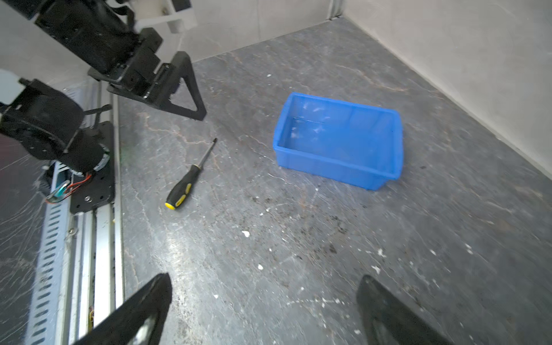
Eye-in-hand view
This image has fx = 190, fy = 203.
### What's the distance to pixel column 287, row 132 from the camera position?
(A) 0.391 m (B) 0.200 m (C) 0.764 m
(A) 0.391 m

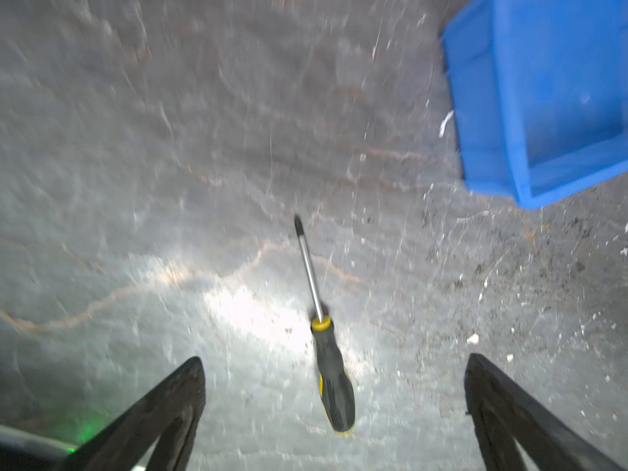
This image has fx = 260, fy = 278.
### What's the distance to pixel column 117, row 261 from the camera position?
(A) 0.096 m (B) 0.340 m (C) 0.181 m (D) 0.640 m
(C) 0.181 m

